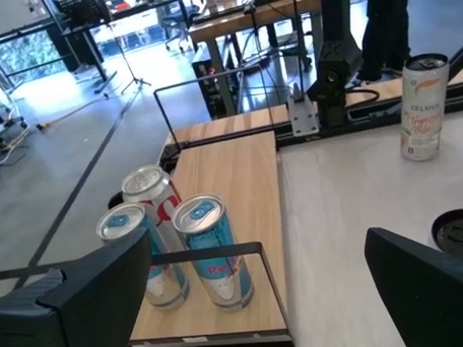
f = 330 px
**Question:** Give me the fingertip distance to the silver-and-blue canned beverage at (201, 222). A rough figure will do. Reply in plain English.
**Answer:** From the fingertips, the distance to the silver-and-blue canned beverage at (201, 222) comes to 8 inches.

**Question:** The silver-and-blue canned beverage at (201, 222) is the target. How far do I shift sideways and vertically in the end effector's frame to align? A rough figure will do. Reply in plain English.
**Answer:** The alignment correction needed for the silver-and-blue canned beverage at (201, 222) in the gripper's frame is 1 inch to the left and 3 inches down.

